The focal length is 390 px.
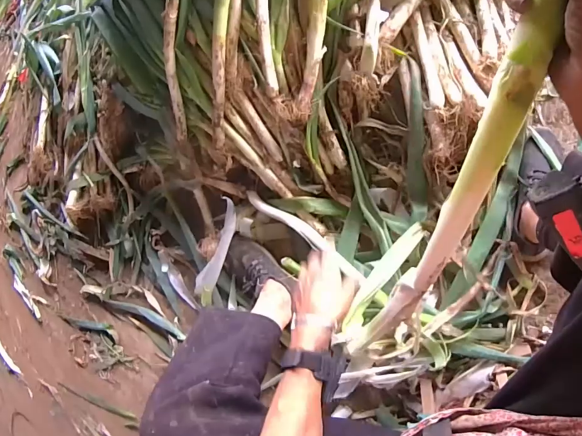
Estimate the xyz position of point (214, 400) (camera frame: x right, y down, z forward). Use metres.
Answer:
(-0.109, 0.233, 0.456)

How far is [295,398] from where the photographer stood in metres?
0.376

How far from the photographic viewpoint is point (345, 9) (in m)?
0.612

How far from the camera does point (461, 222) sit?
0.282 m

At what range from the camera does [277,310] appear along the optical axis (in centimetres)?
70.0

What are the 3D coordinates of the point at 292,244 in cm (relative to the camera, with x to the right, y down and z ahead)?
(0.2, 5.4, 80.8)

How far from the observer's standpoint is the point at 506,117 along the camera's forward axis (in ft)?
0.663

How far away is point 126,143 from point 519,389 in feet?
3.214

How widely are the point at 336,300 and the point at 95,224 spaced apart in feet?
2.964

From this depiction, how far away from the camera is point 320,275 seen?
49.5cm

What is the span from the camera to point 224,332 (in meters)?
0.613

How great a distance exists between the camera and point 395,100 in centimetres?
66.8

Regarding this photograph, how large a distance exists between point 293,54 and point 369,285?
419 mm

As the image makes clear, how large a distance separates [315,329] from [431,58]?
479mm

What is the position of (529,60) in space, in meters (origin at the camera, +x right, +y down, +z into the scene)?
(0.128, -0.088, 0.171)

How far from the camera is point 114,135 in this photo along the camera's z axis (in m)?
0.918
